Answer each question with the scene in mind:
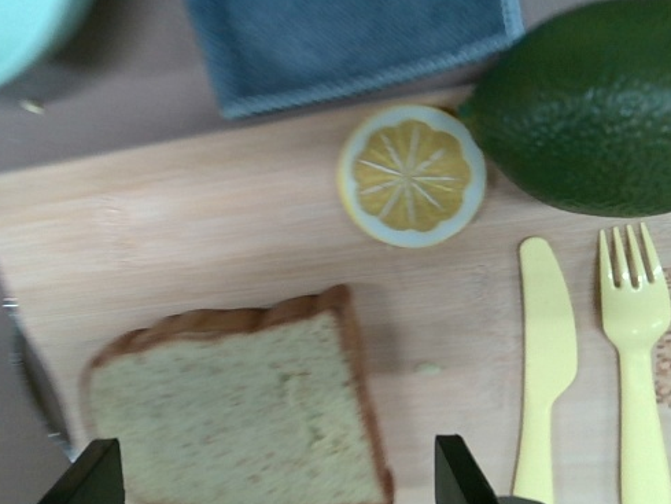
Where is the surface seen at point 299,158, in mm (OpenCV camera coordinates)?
(-15, -39, 219)

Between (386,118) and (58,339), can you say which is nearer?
(386,118)

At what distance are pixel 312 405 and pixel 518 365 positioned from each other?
95 millimetres

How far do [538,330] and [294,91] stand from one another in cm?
14.6

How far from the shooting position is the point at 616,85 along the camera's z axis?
14.6cm

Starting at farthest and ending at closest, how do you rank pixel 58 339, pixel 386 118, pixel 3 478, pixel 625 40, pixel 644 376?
1. pixel 3 478
2. pixel 58 339
3. pixel 644 376
4. pixel 386 118
5. pixel 625 40

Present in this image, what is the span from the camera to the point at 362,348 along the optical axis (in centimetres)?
25.0

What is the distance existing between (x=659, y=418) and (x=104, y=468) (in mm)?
236

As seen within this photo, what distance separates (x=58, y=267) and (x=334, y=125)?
0.491 ft

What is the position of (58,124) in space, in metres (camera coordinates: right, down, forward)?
(-0.125, -0.057, 0.232)

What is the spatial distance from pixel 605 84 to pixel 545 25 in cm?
2.9

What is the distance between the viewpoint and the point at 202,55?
216 millimetres

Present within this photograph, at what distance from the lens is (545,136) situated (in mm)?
156

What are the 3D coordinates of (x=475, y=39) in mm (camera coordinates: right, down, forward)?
(53, -81, 204)

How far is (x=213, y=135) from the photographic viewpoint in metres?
0.220

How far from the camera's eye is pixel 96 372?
24.9 centimetres

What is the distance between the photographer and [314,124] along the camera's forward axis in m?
0.214

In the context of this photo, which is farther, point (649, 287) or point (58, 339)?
point (58, 339)

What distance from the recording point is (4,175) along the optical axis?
23.6cm

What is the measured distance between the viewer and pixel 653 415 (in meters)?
0.243

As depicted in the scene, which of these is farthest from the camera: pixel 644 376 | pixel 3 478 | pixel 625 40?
pixel 3 478

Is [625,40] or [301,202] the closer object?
[625,40]

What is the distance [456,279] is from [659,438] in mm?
122
